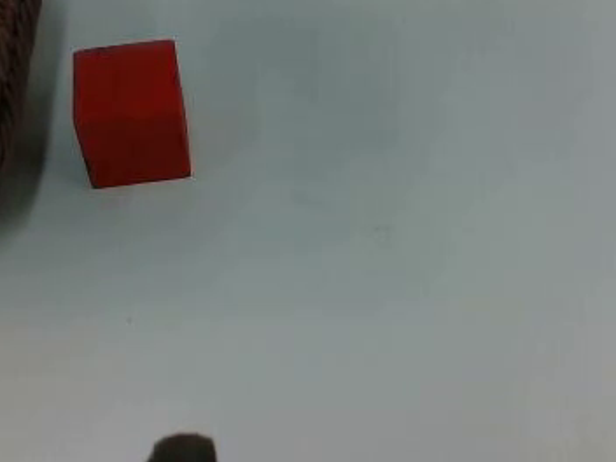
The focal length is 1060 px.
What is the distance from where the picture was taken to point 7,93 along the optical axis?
1.543ft

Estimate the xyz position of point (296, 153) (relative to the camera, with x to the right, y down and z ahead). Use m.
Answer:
(-0.006, -0.039, 0.525)

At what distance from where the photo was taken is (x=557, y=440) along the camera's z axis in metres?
0.427

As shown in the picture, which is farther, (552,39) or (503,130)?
(552,39)

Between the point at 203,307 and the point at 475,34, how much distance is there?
22.2cm

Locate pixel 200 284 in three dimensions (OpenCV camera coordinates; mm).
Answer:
(-48, 24, 477)

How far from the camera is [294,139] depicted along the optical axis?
53.1cm

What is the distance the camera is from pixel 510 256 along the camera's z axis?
19.01 inches

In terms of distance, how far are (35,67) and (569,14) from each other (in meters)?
0.289

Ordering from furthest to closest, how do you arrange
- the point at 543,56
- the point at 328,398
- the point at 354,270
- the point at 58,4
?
the point at 58,4 → the point at 543,56 → the point at 354,270 → the point at 328,398

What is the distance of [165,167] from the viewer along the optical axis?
20.01 inches

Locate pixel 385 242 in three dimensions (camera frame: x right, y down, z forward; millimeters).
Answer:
(36, 5, 489)

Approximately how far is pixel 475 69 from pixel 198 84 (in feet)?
0.475

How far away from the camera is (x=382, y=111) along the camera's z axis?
54.2cm

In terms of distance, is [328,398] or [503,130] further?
[503,130]

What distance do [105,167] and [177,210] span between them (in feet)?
0.131

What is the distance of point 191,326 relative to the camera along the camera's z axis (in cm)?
46.4

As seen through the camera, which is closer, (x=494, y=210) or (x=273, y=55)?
(x=494, y=210)

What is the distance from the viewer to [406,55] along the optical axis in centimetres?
56.8

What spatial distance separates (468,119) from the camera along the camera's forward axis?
0.536m

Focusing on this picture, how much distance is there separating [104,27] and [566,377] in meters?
0.315

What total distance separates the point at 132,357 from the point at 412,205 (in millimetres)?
149

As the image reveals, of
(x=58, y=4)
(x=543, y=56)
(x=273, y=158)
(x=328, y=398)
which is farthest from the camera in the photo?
(x=58, y=4)
